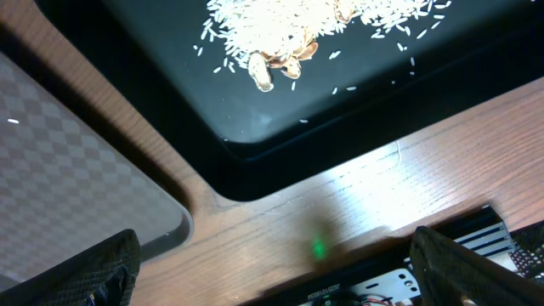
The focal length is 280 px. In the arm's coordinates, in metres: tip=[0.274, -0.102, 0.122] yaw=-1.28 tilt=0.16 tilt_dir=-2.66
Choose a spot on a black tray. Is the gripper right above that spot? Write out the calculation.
Black tray: pixel (205, 107)
Going straight down, the gripper lands at: (265, 100)
Offset right in the image ≈ -0.046 m
Offset up in the image ≈ -0.006 m
Image right, in the arm's axes = (cos(yaw), sin(yaw)) = (cos(-1.28), sin(-1.28)) = (0.287, -0.958)
Image up, in the arm's axes = (-sin(yaw), cos(yaw)) = (0.958, 0.287)
Move = offset right · image right + offset up · image up = -0.046 · (0.287, -0.958) + (-0.006) · (0.958, 0.287) = (-0.019, 0.042) m
Target = tip + move = (0.274, -0.102) + (-0.019, 0.042) = (0.255, -0.060) m
Length of the move = √((-0.019)² + 0.042²) = 0.046 m
Lined up (within 0.02 m)? 0.046 ≥ 0.02, so no
